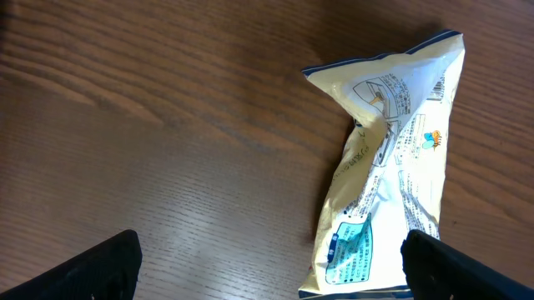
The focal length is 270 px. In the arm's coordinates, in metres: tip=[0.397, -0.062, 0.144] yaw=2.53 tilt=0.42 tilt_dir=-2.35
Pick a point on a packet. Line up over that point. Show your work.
Packet: pixel (394, 88)
Spot straight below the gripper: (254, 179)
Offset right in the picture: about 0.084 m
Offset up in the picture: about 0.070 m
Picture right, in the arm's axes = (cos(yaw), sin(yaw)) = (cos(2.53), sin(2.53)) = (-0.819, 0.574)
Picture up, in the arm's axes = (-sin(yaw), cos(yaw)) = (-0.574, -0.819)
Move = offset right * picture right + offset up * picture up = 0.084 * (-0.819, 0.574) + 0.070 * (-0.574, -0.819) = (-0.109, -0.009) m
Goal = tip + move = (0.397, -0.062) + (-0.109, -0.009) = (0.288, -0.071) m
Distance to move = sqrt((-0.109)^2 + (-0.009)^2) = 0.109 m
Lined up before the move (within 0.02 m)? 0.109 >= 0.02, so no
